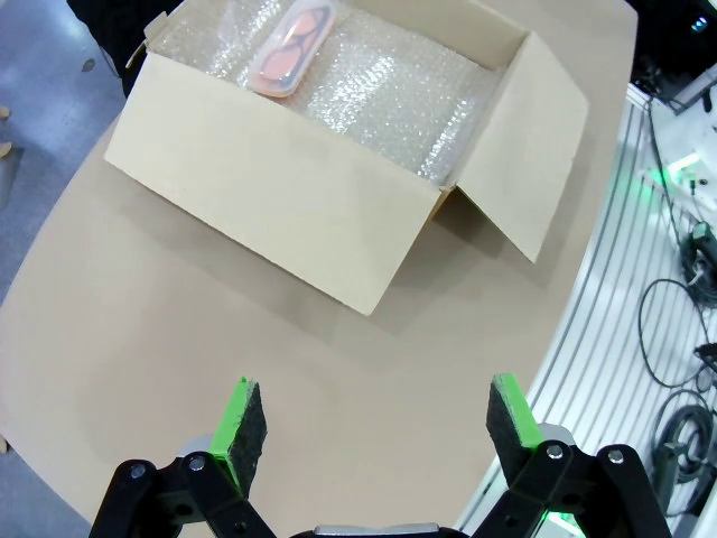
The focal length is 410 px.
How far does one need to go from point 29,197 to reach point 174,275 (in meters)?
1.553

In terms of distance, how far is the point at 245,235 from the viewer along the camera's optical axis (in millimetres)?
361

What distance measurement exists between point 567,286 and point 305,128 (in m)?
0.336

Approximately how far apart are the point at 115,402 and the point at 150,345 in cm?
7.8

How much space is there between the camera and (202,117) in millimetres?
349

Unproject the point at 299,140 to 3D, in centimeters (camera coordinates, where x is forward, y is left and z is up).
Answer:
(34.0, 5.1, 11.8)

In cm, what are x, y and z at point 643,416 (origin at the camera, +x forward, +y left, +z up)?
(54.8, -49.2, -24.3)

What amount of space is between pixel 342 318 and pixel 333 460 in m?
0.144

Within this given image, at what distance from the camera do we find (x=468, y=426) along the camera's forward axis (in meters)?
0.393

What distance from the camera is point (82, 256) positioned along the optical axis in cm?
39.6

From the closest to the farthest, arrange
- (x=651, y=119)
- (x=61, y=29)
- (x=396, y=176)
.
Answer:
1. (x=396, y=176)
2. (x=651, y=119)
3. (x=61, y=29)

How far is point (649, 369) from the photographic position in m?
0.566

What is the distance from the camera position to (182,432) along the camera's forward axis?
370 millimetres

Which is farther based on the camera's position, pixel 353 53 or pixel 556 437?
pixel 353 53

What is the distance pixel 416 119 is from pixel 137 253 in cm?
35.2

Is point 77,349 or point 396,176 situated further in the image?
point 77,349

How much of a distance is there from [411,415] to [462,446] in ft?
0.216

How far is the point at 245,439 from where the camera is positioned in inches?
4.58

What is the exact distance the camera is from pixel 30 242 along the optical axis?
1.283 meters

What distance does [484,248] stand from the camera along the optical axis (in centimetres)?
43.3

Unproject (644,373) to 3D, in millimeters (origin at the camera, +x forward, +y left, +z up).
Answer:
(564, -495, -170)

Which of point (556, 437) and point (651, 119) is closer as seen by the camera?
point (556, 437)

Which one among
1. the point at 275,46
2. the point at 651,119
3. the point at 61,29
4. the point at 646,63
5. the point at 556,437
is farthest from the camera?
the point at 61,29
